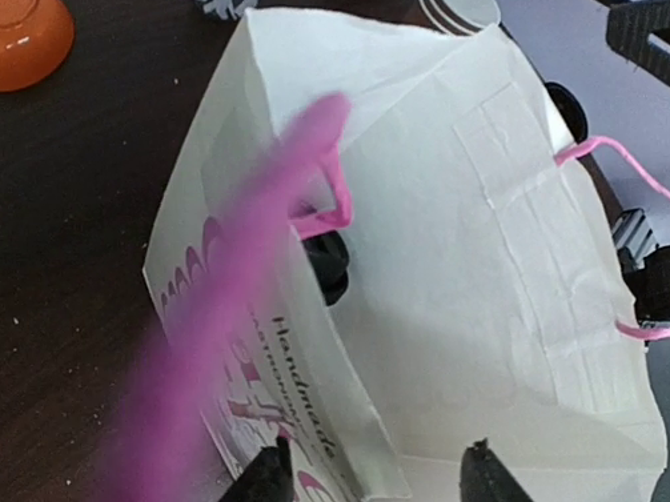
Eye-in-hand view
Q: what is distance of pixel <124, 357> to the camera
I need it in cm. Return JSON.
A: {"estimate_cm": 31.0}
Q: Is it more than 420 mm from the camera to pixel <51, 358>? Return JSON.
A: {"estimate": false}
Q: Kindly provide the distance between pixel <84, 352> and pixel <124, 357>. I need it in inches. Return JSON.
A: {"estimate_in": 1.3}
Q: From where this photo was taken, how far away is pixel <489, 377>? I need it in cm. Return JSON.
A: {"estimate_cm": 22.3}
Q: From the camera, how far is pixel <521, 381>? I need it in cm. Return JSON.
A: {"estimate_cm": 20.6}
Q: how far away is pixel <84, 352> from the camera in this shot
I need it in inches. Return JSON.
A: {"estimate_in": 11.8}
